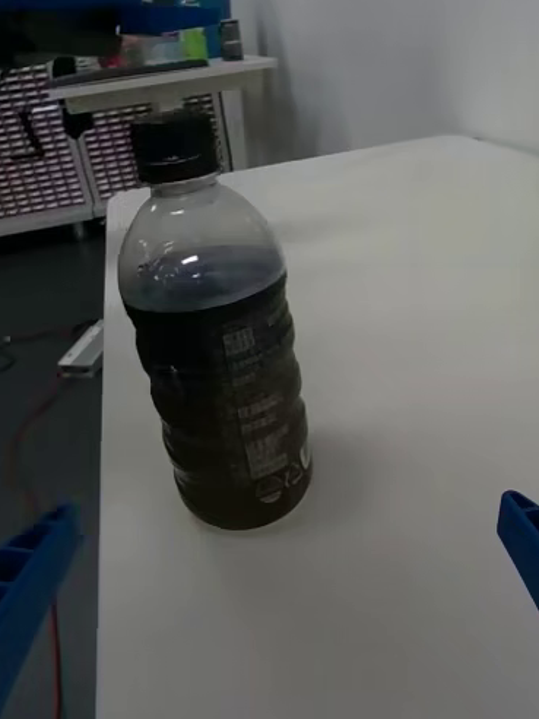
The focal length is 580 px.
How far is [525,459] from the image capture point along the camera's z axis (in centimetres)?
28.9

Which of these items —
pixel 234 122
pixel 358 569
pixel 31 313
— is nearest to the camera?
pixel 358 569

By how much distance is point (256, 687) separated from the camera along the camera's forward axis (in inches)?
8.19

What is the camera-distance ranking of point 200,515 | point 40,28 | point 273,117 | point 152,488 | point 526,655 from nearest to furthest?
point 526,655, point 200,515, point 152,488, point 40,28, point 273,117

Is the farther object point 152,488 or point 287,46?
point 287,46

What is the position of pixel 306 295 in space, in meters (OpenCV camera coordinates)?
(0.031, -0.054, 0.490)

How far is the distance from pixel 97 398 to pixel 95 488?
1.542 feet

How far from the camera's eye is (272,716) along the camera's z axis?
198 mm

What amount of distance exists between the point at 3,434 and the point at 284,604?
187.9 cm

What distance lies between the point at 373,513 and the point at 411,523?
1.8 cm

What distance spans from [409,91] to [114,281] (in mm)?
846

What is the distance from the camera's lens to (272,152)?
8.111 ft

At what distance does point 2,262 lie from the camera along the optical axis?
11.234 ft

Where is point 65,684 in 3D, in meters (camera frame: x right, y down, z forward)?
(-0.388, 0.617, 1.097)

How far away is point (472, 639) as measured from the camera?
0.212 metres

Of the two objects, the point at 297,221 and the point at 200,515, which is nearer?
the point at 200,515

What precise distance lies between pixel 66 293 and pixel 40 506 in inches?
60.33

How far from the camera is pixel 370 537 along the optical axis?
0.854 ft

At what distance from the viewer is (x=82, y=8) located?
0.433 metres

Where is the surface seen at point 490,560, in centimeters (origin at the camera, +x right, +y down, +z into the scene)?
(9.4, 8.5, 24.1)

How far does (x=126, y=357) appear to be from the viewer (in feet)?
1.428

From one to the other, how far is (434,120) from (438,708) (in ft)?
3.535
